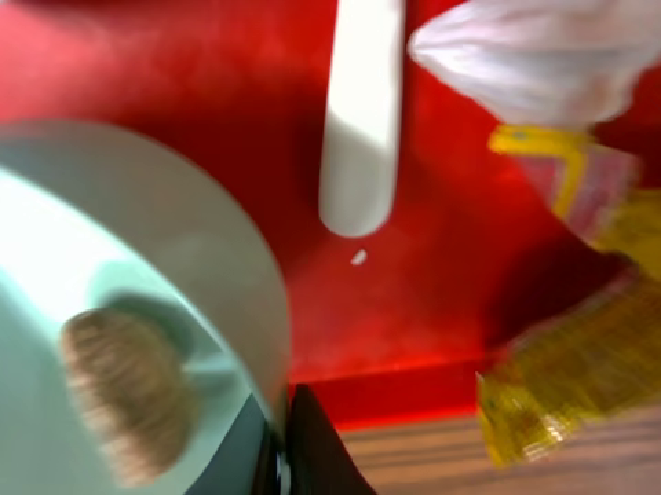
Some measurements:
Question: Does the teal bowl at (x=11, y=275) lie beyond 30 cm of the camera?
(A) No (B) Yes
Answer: A

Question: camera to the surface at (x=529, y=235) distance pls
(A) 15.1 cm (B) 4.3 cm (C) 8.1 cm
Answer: A

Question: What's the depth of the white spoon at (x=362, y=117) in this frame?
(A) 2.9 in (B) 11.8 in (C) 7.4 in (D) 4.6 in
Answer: D

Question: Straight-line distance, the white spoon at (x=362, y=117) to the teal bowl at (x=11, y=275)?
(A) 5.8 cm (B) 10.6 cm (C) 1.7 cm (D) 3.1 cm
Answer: B

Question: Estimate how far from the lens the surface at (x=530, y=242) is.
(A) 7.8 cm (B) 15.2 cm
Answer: B

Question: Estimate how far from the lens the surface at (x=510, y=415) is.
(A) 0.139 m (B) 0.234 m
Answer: A

